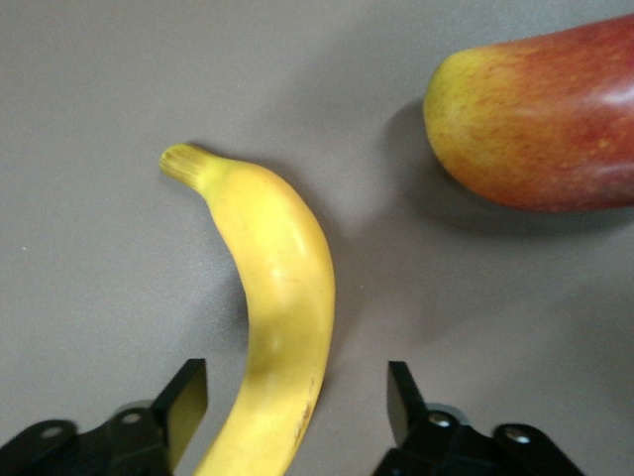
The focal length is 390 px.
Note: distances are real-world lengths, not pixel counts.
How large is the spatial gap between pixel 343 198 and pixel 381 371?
0.09m

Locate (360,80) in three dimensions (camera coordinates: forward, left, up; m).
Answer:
(0.171, -0.018, 0.072)

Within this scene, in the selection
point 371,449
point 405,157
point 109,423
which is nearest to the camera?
point 109,423

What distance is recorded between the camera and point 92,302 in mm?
196

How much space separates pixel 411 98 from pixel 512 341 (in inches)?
4.83

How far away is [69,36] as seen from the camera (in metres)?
0.18

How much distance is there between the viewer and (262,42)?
173mm

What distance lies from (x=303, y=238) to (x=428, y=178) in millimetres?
66

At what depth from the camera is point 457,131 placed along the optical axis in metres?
0.13

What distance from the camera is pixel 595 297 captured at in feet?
0.58

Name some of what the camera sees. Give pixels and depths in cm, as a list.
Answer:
- banana (282, 297): 15.1 cm

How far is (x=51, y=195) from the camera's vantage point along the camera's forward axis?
190mm

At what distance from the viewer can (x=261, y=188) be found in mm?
156

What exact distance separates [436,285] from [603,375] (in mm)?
90

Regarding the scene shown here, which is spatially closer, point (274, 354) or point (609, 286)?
point (274, 354)

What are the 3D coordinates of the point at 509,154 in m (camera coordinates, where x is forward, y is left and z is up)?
(0.126, -0.062, 0.029)

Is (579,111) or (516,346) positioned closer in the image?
(579,111)

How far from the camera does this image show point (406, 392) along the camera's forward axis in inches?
5.11
